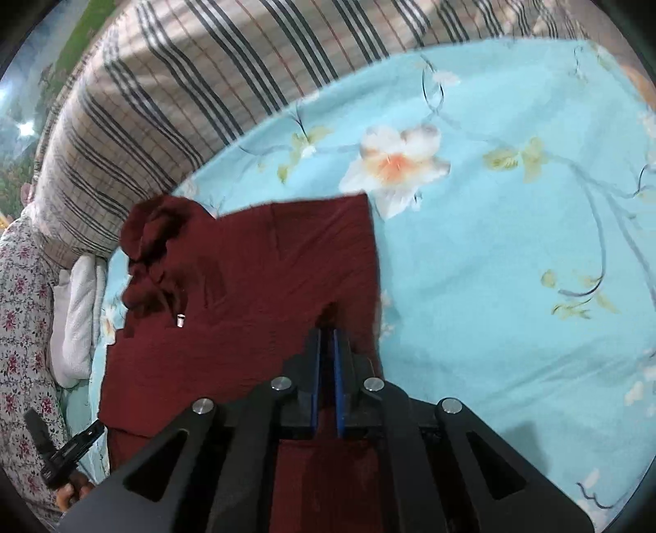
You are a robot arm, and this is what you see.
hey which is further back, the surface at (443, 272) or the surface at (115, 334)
surface at (115, 334)
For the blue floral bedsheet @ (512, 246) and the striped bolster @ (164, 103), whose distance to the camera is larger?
striped bolster
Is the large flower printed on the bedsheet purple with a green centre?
No, it is white with an orange centre.
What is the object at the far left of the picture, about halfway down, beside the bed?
It is a folded piece of white cloth that resembles a towel.
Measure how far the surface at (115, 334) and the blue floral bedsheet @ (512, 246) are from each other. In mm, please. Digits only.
541
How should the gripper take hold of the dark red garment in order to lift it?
Pinch the fabric gently but firmly.
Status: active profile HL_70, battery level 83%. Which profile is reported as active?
The active profile is HL_70.
